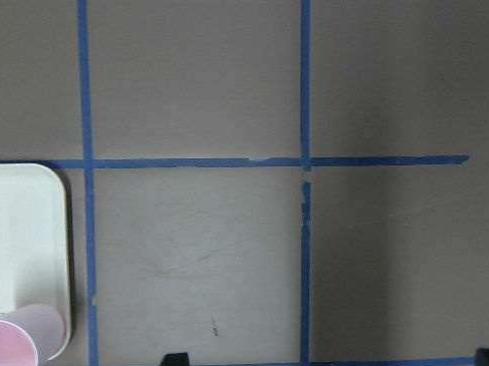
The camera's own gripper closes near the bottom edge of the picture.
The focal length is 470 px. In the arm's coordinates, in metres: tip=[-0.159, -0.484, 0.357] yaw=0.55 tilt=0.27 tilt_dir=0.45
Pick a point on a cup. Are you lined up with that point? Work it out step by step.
Cup: at (13, 345)
Going straight down, the gripper lands at: (219, 203)
Error right in the image ≈ -0.210 m
Error up in the image ≈ -0.125 m
Image right, in the arm's axes = (cos(yaw), sin(yaw)) = (cos(0.55), sin(0.55)) = (0.853, 0.523)
Image up, in the arm's axes = (-sin(yaw), cos(yaw)) = (-0.523, 0.853)
Move = error right × image right + error up × image up = -0.210 × (0.853, 0.523) + (-0.125) × (-0.523, 0.853) = (-0.114, -0.216) m
Goal = tip + move = (-0.159, -0.484) + (-0.114, -0.216) = (-0.273, -0.700) m
Length of the move = √((-0.114)² + (-0.216)²) = 0.244 m
Lined up (within 0.02 m)? 0.244 ≥ 0.02, so no
